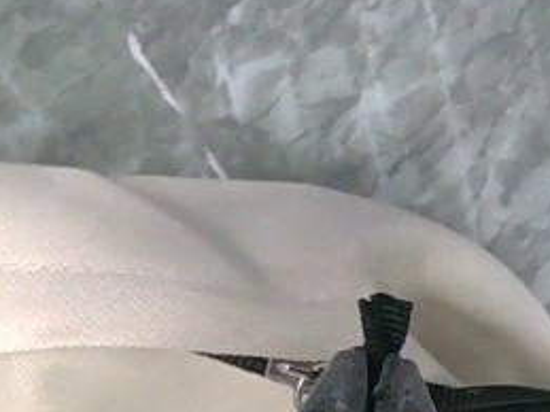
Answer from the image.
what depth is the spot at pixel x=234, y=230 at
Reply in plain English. Looking through the camera, the spot at pixel x=234, y=230 is about 223 millimeters away.
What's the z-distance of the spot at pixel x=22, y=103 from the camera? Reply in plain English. In camera coordinates, the spot at pixel x=22, y=103 has a depth of 280 millimeters.
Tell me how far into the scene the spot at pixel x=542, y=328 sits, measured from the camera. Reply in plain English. From where the picture was taken, the spot at pixel x=542, y=328 is about 249 millimeters away.
